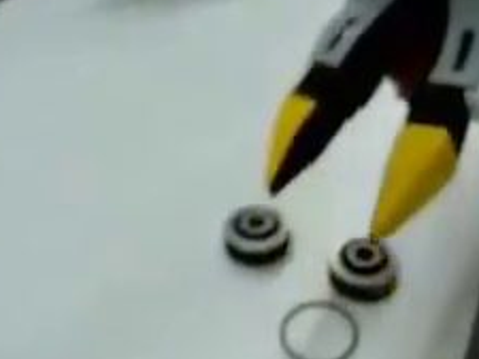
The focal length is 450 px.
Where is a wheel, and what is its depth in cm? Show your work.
Position in the image: (254, 232)
Edges: (224, 236), (288, 236)
Size in pixels = 288 - 224 = 64 px
Actual size ≈ 4.0 cm
Depth = focal length · actual size / size in pixels = 450 · 4.0 / 64 = 28.1 cm
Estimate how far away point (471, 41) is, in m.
0.18
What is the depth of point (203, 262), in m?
0.29
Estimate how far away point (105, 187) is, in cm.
35.7
